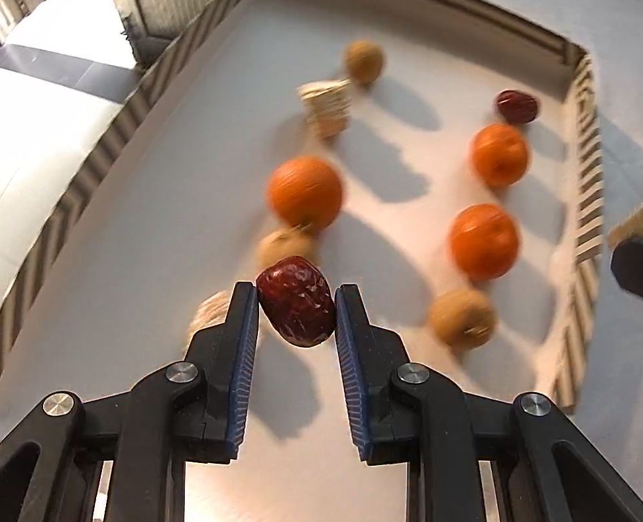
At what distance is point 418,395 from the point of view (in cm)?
7.8

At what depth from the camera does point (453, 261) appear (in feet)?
0.57

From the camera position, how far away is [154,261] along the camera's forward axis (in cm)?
17.3

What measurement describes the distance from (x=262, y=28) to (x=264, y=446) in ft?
0.75

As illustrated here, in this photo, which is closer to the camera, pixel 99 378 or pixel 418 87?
pixel 99 378

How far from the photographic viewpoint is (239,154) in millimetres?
192

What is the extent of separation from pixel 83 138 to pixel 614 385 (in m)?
1.32

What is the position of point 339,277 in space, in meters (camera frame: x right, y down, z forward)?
(0.008, 0.007, 0.179)

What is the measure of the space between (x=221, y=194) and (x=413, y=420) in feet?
0.47

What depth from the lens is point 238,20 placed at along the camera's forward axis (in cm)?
21.5

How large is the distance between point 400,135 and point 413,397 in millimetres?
157

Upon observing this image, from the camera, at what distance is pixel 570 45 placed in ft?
0.65

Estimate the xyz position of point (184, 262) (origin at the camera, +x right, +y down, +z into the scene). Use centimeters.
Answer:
(-6.0, 0.2, 17.5)

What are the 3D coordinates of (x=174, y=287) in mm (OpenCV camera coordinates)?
(-64, 13, 171)

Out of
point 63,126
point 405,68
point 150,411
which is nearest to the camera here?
point 150,411

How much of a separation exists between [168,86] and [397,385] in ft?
0.58

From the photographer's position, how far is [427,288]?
0.18 metres

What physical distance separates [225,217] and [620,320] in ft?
0.72

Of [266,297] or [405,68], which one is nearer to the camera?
[266,297]

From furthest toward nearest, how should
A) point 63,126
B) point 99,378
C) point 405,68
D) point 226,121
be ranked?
point 63,126
point 405,68
point 226,121
point 99,378

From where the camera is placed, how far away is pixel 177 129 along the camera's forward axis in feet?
0.64

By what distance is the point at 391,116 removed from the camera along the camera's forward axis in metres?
0.21
